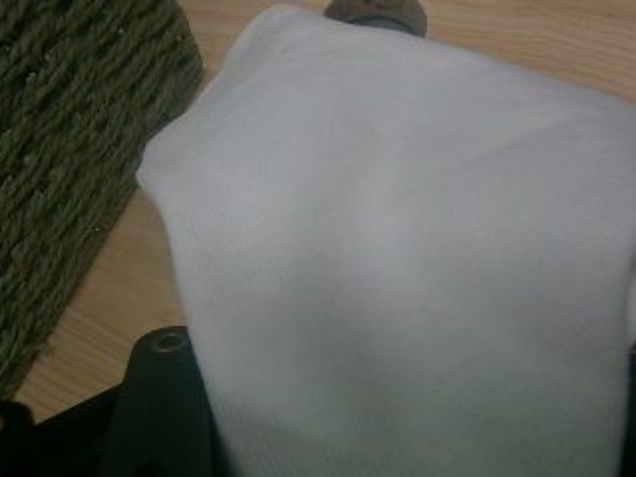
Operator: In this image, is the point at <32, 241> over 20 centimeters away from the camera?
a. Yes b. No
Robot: b.
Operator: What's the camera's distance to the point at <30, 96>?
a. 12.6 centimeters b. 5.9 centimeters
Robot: a.
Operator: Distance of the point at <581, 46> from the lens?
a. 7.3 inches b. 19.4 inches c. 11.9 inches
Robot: a.
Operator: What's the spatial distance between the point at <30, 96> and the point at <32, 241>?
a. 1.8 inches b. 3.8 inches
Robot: a.
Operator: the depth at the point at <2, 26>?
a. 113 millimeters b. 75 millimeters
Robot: a.
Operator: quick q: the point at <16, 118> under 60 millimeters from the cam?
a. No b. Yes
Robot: a.
